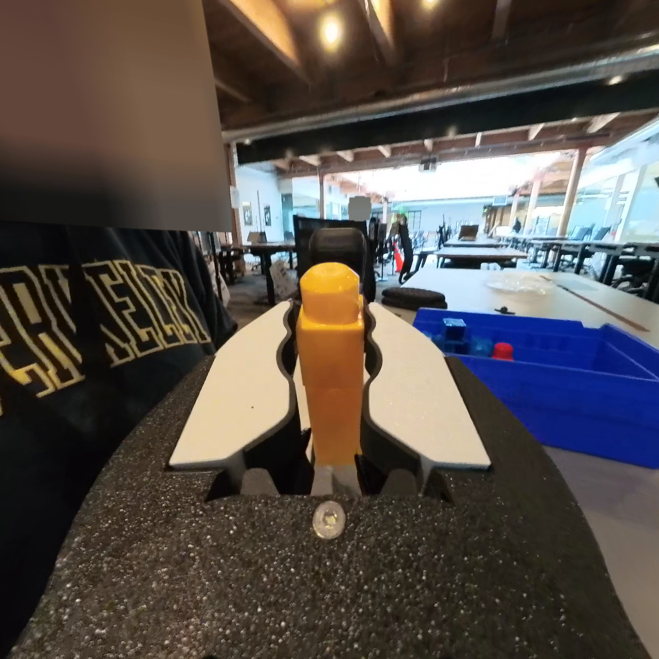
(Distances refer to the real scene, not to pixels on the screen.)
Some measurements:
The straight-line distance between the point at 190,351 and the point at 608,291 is 1.36 meters.
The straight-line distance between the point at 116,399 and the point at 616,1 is 5.59 meters.
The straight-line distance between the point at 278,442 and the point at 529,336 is 0.52 meters.
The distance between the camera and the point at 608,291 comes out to 1.00 meters.
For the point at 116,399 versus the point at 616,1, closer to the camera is the point at 116,399.
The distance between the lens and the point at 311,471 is 0.26 meters.
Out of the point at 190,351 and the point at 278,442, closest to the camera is the point at 278,442.
